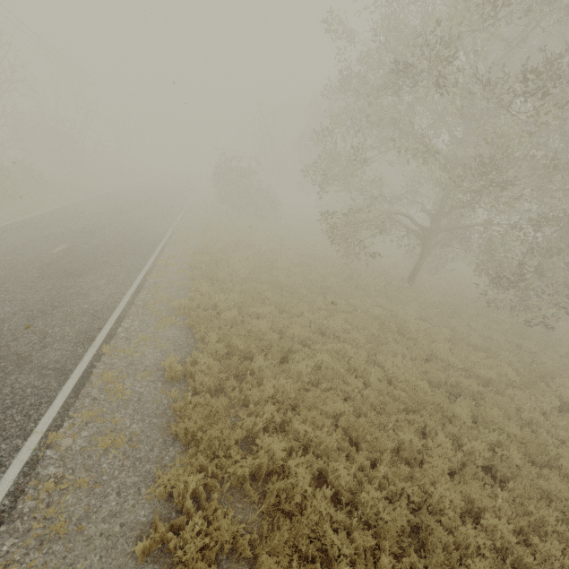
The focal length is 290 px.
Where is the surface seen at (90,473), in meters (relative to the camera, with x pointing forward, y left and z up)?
(4.81, 3.27, -3.17)

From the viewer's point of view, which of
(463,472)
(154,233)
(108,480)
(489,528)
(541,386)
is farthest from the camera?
(154,233)

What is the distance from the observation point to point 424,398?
304 inches

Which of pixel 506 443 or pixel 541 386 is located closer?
pixel 506 443

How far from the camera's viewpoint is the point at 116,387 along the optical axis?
6.40 m

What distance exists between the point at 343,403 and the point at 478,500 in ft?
10.3

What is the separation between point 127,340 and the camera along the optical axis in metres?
8.10

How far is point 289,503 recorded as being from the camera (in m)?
5.11

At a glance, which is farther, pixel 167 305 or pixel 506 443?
pixel 167 305

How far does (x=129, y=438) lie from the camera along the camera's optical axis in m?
5.50

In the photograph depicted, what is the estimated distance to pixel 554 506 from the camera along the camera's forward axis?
5532 mm

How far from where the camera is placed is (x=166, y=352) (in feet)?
26.2

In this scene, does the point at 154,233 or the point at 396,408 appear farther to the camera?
the point at 154,233

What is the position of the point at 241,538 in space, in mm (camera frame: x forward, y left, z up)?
(4244, 637, -3758)

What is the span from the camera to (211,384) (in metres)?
6.82

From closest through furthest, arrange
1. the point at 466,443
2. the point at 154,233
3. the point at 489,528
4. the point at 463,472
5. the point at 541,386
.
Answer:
1. the point at 489,528
2. the point at 463,472
3. the point at 466,443
4. the point at 541,386
5. the point at 154,233

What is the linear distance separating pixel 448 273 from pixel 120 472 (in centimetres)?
2307

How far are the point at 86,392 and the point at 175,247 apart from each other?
36.7ft

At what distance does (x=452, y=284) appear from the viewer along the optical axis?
1978cm

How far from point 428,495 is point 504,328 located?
1201 cm

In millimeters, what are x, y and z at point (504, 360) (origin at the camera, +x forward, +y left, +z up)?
(11000, -8453, -2918)

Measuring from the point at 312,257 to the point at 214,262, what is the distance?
7.38m

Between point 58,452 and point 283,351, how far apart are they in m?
5.54
